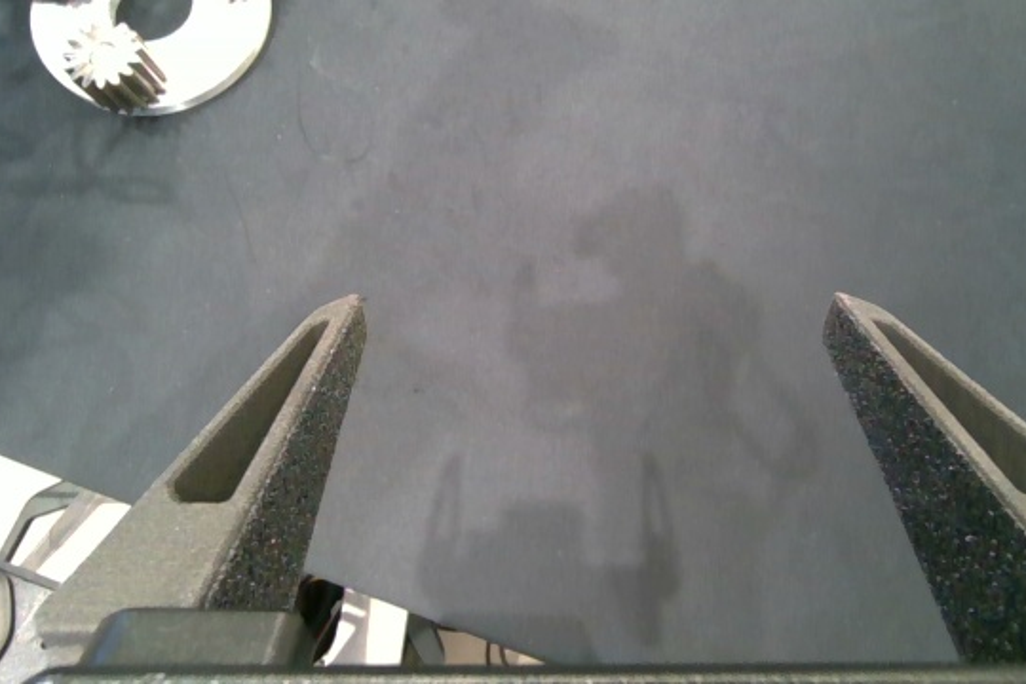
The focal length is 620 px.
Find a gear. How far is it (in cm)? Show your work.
Position in the image: (114, 69)
Endpoints: (85, 91), (145, 46)
Size in the image = sqrt((145 - 85)**2 + (91 - 46)**2) = 75 px
Physical size ~ 4.1 cm
Distance from the camera = focal length * physical size / size in the image = 620 * 4.1 / 75 = 33.9 cm
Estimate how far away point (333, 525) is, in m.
0.316
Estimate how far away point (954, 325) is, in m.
0.343
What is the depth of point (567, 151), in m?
0.363
